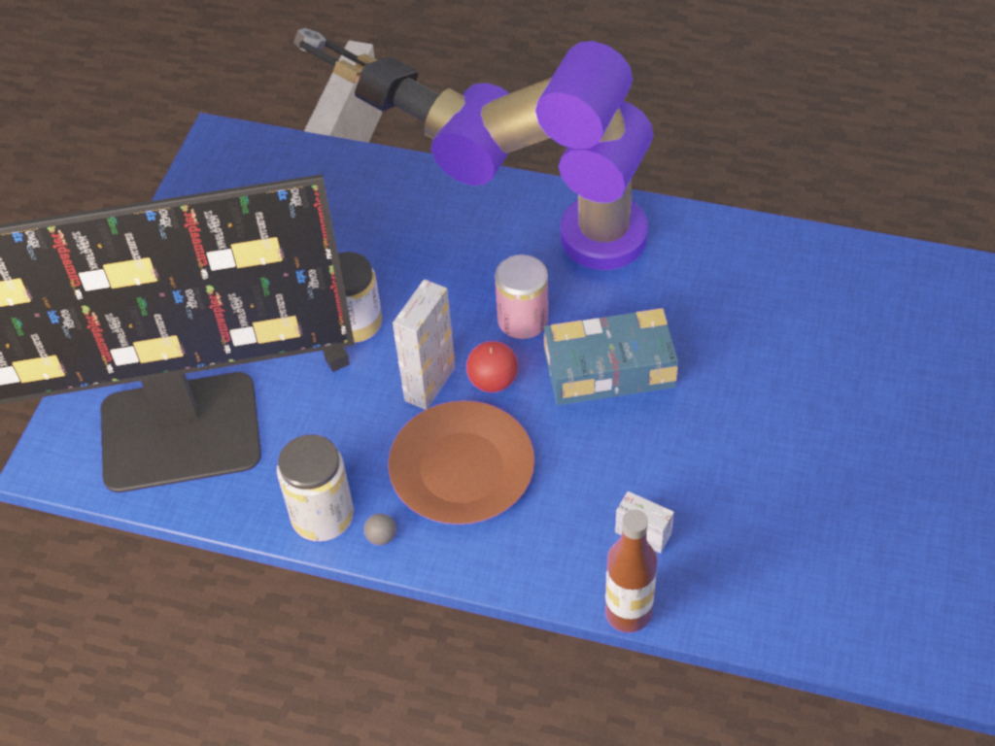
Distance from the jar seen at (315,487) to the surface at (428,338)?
Roughly 0.27 metres.

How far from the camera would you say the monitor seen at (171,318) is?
Roughly 1.91 metres.

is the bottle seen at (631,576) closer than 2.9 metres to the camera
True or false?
True.

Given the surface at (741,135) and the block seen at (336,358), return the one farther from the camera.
The surface at (741,135).

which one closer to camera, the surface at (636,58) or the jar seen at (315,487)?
The jar seen at (315,487).

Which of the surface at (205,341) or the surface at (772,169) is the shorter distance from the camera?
The surface at (205,341).

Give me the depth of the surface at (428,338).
Roughly 2.03 metres.

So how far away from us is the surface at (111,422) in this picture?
Roughly 2.12 metres.

